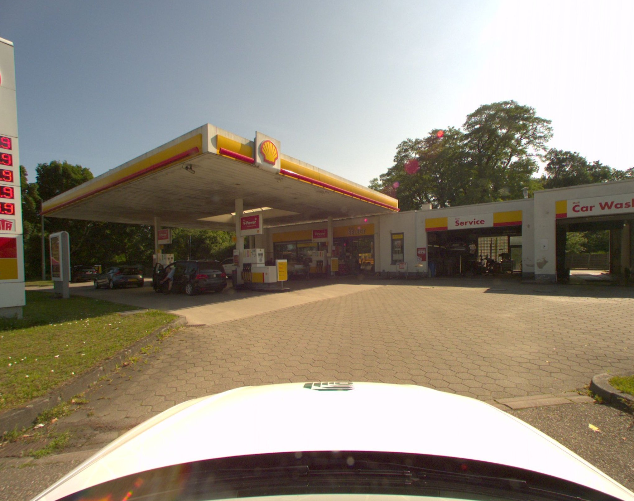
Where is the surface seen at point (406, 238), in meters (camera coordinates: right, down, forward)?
(6.19, -0.79, 20.67)

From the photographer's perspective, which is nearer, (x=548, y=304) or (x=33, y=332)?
(x=33, y=332)

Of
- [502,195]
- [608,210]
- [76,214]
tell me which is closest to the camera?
[608,210]

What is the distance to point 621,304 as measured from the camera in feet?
26.6

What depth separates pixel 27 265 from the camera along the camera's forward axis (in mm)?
8129

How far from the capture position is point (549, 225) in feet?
47.9

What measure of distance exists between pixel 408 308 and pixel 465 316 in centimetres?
175

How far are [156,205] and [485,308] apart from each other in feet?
57.0

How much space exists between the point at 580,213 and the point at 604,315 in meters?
9.37

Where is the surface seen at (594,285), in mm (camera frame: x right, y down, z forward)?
(11583, 1430, 12231)

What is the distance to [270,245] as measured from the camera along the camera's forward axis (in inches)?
1143

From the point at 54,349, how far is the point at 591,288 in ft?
53.3

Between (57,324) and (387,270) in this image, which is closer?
(57,324)

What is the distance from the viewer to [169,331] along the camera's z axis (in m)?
6.63

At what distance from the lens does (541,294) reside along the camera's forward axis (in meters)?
10.6

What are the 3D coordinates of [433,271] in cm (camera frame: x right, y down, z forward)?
(804, 143, 2064)

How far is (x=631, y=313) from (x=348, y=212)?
52.4ft

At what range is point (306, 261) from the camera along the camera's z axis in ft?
71.2

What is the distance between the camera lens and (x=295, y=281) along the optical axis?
20.0 meters

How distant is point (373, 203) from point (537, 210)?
837 cm

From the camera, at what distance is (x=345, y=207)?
1967 cm

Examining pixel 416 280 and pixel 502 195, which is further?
pixel 502 195

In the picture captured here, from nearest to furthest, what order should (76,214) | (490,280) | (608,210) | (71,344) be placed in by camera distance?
(71,344)
(608,210)
(490,280)
(76,214)
